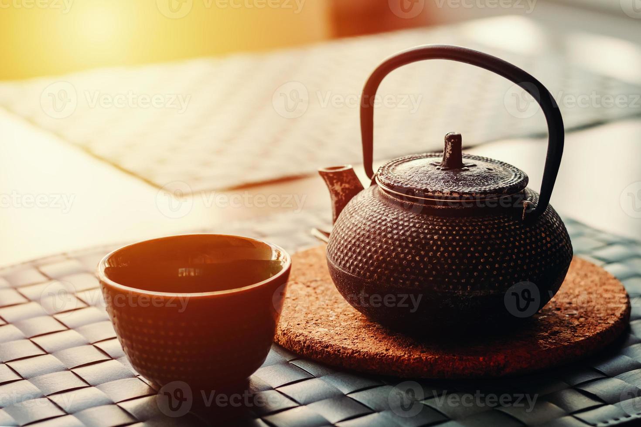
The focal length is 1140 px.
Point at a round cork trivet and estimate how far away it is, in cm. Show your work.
Location: (452, 358)
Edges: (278, 330), (624, 327)
Size in the image = sqrt((624 - 278)^2 + (330 - 327)^2) = 346 px
Real size: about 18.6 cm
Depth = focal length * real size / size in the image = 1140 * 18.6 / 346 = 61.3 cm
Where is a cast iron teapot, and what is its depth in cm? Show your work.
Location: (448, 223)
Edges: (384, 323), (538, 81)
Size in the image = sqrt((538 - 384)^2 + (323 - 81)^2) = 287 px
Real size: about 15.0 cm
Depth = focal length * real size / size in the image = 1140 * 15.0 / 287 = 59.6 cm
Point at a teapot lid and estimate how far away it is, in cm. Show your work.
Location: (451, 174)
Edges: (376, 173), (526, 177)
Size in the image = sqrt((526 - 376)^2 + (177 - 173)^2) = 150 px
Real size: about 8.0 cm
Depth = focal length * real size / size in the image = 1140 * 8.0 / 150 = 60.8 cm
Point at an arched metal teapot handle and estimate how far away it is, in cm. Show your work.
Location: (483, 64)
Edges: (372, 73), (562, 131)
Size in the image = sqrt((562 - 372)^2 + (131 - 73)^2) = 199 px
Real size: about 10.4 cm
Depth = focal length * real size / size in the image = 1140 * 10.4 / 199 = 59.6 cm
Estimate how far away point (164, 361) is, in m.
0.553
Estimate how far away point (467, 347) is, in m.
0.603
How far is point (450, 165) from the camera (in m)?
0.616
